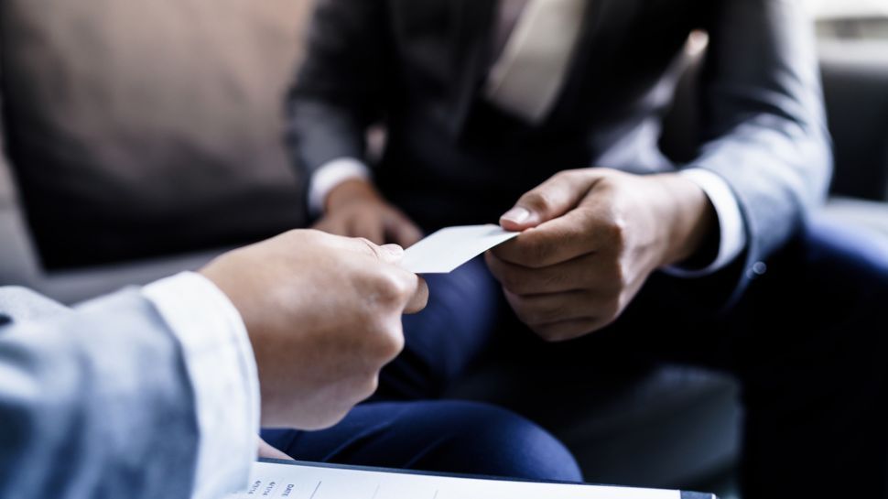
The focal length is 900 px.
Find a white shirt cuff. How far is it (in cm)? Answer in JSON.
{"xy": [725, 222], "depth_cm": 49.6}
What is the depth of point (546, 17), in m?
0.592
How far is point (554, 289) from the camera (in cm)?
43.6
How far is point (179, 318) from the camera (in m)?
0.317
